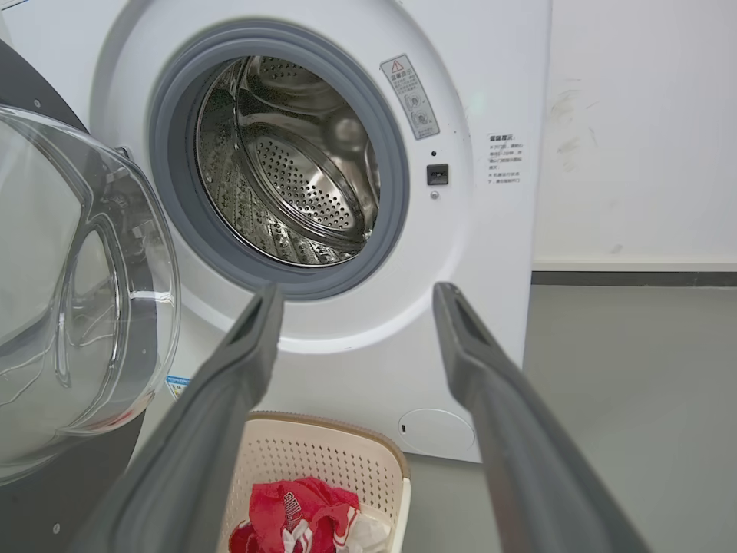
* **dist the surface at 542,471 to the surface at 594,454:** 27.1 in
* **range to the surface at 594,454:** 24.2 in
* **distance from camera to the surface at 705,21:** 28.7 in
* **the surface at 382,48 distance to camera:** 14.3 in
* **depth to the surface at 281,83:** 30.1 in
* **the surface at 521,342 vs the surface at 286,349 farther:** the surface at 286,349
